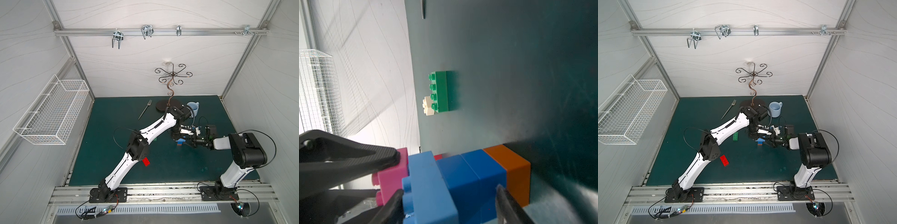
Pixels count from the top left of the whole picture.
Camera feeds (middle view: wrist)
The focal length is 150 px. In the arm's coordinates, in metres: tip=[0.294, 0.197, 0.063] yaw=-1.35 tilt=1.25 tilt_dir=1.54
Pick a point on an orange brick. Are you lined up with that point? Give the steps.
Orange brick: at (512, 166)
Spot straight below the gripper: (521, 179)
Gap right in the picture ≈ 0.006 m, ignoring height (the point only appears left of the landing spot because of the viewpoint)
Gap up in the picture ≈ 0.016 m
Picture right, in the arm's axes = (cos(yaw), sin(yaw)) = (cos(-1.35), sin(-1.35)) = (0.219, -0.976)
Picture up, in the arm's axes = (-sin(yaw), cos(yaw)) = (0.976, 0.219)
Move = gap right * picture right + gap up * picture up = 0.006 * (0.219, -0.976) + 0.016 * (0.976, 0.219) = (0.017, -0.002) m
New position = tip + move = (0.294, 0.197) + (0.017, -0.002) = (0.311, 0.195) m
Distance to move = sqrt(0.017^2 + (-0.002)^2) = 0.017 m
Lined up (within 0.02 m)? 0.017 < 0.02, so yes
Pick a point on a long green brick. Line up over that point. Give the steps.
Long green brick: at (441, 91)
Spot straight below the gripper: (521, 179)
Gap right in the picture ≈ -0.164 m
Gap up in the picture ≈ 0.044 m
Picture right, in the arm's axes = (cos(yaw), sin(yaw)) = (cos(-1.35), sin(-1.35)) = (0.219, -0.976)
Picture up, in the arm's axes = (-sin(yaw), cos(yaw)) = (0.976, 0.219)
Move = gap right * picture right + gap up * picture up = -0.164 * (0.219, -0.976) + 0.044 * (0.976, 0.219) = (0.007, 0.170) m
New position = tip + move = (0.294, 0.197) + (0.007, 0.170) = (0.301, 0.367) m
Distance to move = sqrt(0.007^2 + 0.170^2) = 0.170 m
Lined up to begin with (within 0.02 m)? 0.170 >= 0.02, so no
